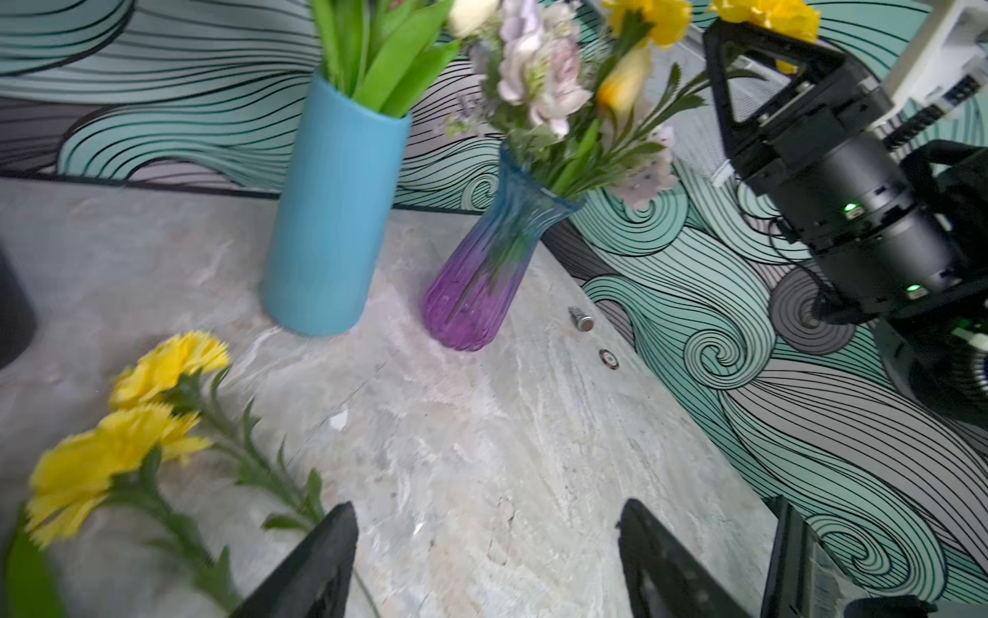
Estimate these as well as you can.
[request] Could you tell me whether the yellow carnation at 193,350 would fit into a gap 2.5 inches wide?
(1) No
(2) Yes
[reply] (2) Yes
